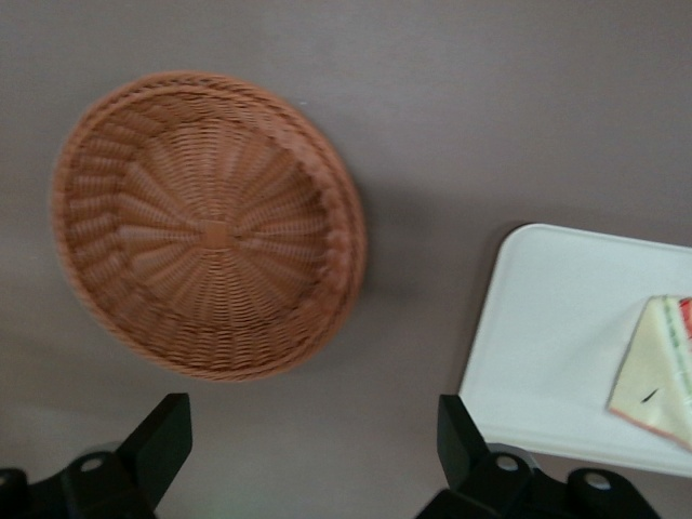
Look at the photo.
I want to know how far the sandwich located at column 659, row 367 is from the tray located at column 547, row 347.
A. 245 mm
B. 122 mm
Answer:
B.
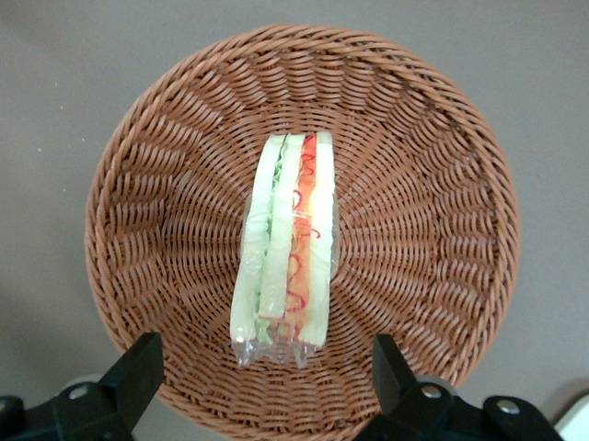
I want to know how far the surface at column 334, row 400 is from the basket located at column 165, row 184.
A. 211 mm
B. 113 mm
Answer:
A.
